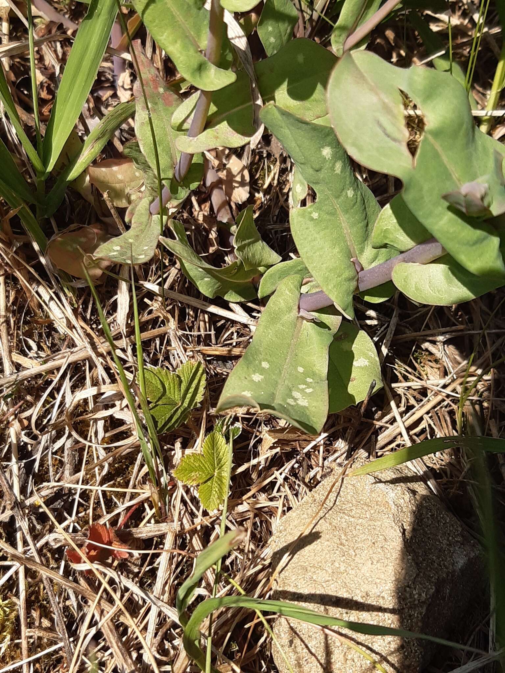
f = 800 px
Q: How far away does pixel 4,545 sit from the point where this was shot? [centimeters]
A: 25.5cm
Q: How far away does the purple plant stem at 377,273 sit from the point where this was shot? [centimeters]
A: 23.0cm
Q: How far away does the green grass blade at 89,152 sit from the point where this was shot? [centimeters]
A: 25.6cm
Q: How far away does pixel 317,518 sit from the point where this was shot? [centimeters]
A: 26.2cm
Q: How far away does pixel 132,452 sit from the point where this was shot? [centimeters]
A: 27.3cm
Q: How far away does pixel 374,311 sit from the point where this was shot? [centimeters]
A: 29.3cm
